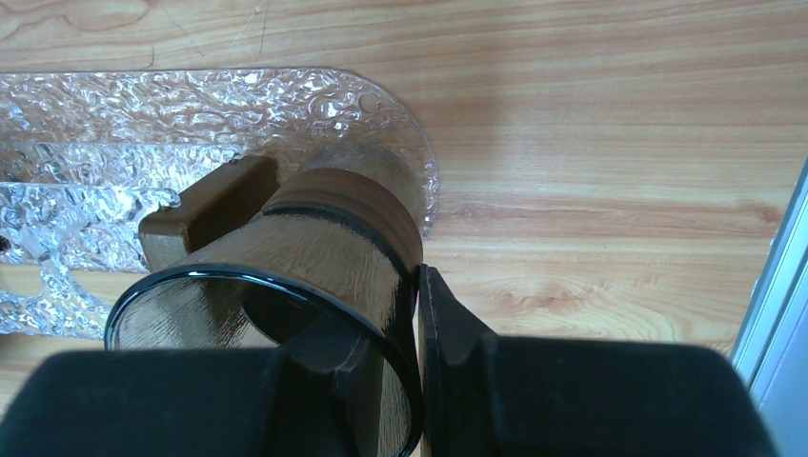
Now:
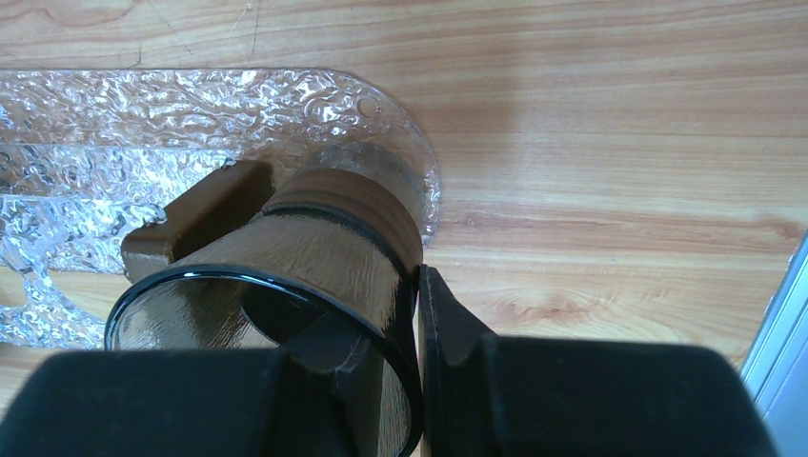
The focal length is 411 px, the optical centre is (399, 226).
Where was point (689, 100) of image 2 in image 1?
[669, 91]
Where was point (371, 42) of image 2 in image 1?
[371, 41]
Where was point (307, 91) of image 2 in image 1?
[311, 89]
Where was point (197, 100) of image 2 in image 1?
[207, 99]
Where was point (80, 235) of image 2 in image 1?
[97, 221]
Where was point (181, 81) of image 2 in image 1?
[192, 81]
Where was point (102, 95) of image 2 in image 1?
[116, 96]
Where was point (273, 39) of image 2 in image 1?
[280, 40]
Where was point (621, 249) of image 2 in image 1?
[612, 237]
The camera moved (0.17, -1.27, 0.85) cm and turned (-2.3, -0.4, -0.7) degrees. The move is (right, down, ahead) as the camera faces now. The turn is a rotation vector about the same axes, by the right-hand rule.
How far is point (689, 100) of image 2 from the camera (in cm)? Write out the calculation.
Same point in image 1: (669, 91)
Lens distortion: small
Corrected for the turn = (669, 91) rotated by (2.3, 0.4, 0.7) degrees = (679, 75)
Disparity in y = 75 − 100 = -25 px
Pixels from centre = 75 − 226 = -151 px
Depth = (focal length × move down − pixels from centre × move ahead) / disparity = (411 × (-1.27) − (-151) × 0.85) / (-25) = (-521.97 − (-128.35)) / (-25) = -393.62 / (-25) = 15.7 cm
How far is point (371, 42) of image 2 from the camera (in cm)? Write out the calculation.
Same point in image 1: (371, 41)
Lens distortion: small
Corrected for the turn = (371, 41) rotated by (2.3, 0.4, 0.7) degrees = (376, 21)
Disparity in y = 21 − 42 = -21 px
Pixels from centre = 21 − 226 = -205 px
Depth = (focal length × move down − pixels from centre × move ahead) / disparity = (411 × (-1.27) − (-205) × 0.85) / (-21) = (-521.97 − (-174.25)) / (-21) = -347.72 / (-21) = 16.6 cm
